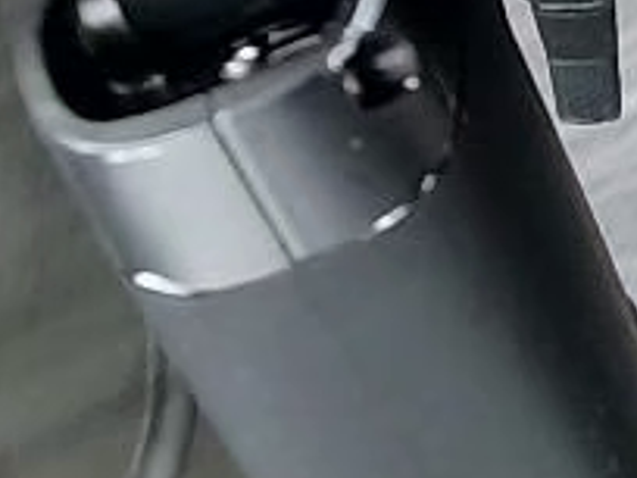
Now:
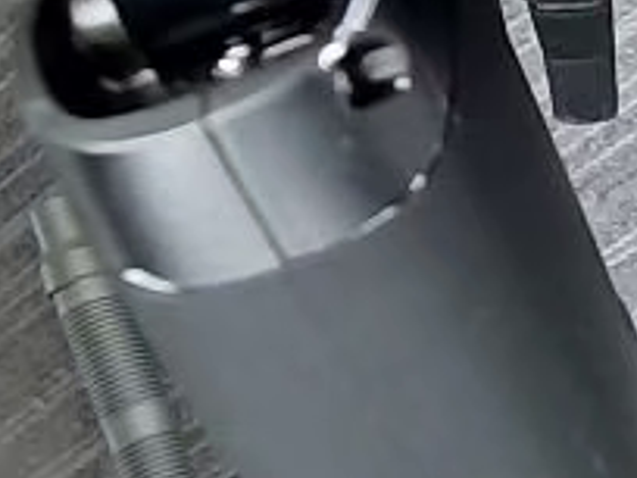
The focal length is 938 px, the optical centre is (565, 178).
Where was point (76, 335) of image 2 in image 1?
hidden
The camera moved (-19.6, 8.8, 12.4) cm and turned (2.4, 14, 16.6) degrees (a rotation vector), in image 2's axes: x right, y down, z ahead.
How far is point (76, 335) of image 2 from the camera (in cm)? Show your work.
Match in image 1: hidden, so can't triangulate
Estimated depth ≈ 67.2 cm
